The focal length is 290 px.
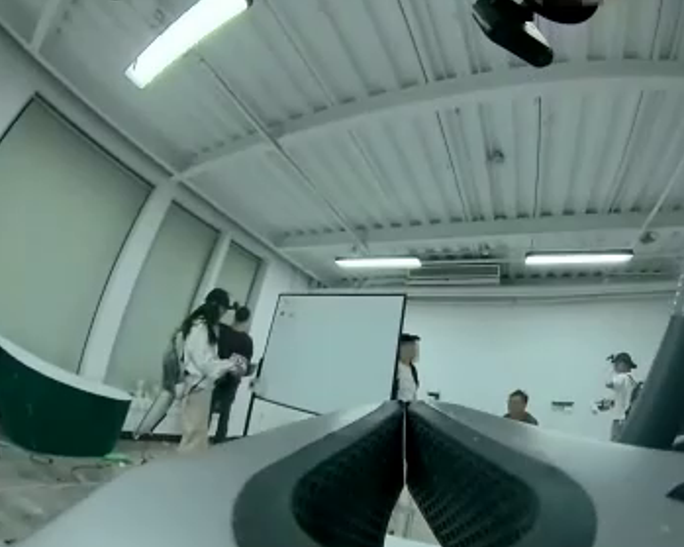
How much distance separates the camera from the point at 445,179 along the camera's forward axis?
3890mm

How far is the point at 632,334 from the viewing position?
4.035 m

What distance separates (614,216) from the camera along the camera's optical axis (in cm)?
341.1

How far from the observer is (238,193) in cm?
509.5

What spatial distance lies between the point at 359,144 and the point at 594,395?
19.658ft

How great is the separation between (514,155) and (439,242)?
6.713ft

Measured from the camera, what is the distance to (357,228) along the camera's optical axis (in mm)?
5549

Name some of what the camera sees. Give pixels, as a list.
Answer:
- handle (679, 330)

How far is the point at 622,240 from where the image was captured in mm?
3541

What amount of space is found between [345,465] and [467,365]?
6.196 m

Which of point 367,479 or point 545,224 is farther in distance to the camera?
point 545,224

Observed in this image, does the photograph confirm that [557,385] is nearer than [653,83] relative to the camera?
No

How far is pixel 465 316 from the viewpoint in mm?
5864

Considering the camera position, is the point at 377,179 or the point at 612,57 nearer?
the point at 612,57

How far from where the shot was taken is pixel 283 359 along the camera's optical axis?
3.411m

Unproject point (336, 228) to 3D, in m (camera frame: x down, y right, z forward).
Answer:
(-0.846, -0.121, 5.565)

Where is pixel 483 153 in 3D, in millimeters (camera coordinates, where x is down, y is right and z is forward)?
(-1551, 1764, 3315)

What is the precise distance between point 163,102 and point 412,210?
402.6cm
